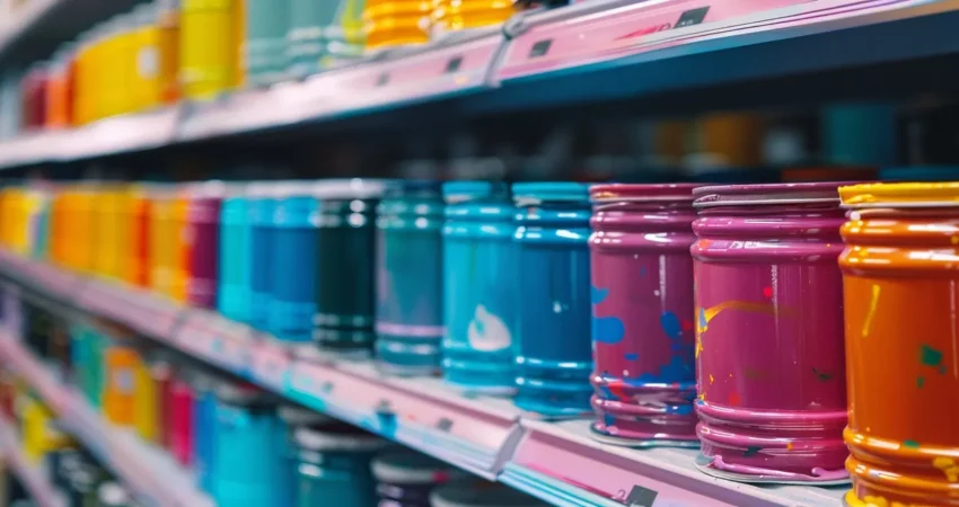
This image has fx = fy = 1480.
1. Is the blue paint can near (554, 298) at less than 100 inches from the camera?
Yes
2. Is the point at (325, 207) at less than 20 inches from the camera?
No
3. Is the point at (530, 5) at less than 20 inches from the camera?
No
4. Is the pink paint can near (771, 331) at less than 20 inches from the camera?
No
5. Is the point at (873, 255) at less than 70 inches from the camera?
Yes
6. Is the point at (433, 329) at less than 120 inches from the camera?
Yes
